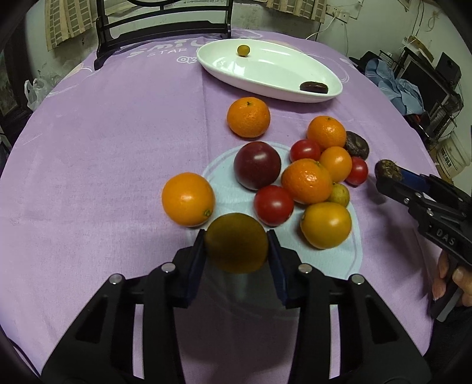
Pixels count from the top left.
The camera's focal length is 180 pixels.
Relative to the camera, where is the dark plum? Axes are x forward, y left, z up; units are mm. (132, -16, 14)
